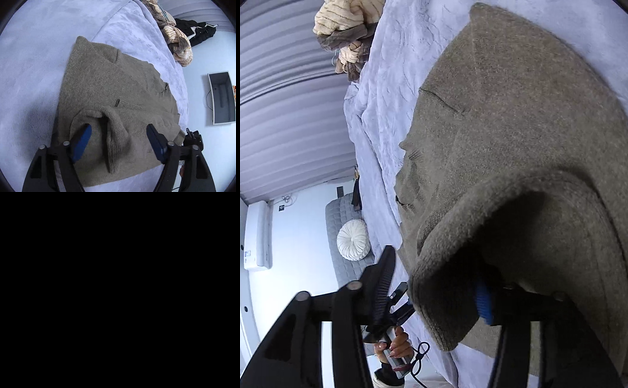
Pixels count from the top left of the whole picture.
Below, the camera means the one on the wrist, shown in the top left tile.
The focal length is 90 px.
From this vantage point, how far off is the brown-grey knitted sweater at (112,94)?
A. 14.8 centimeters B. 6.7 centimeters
A. 14.8 centimeters
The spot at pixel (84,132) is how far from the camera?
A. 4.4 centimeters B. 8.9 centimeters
B. 8.9 centimeters
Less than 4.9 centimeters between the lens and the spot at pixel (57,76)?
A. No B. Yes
A. No
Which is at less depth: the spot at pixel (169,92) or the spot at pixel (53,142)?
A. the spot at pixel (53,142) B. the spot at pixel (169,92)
A. the spot at pixel (53,142)
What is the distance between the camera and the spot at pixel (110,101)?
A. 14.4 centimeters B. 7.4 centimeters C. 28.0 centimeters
A. 14.4 centimeters
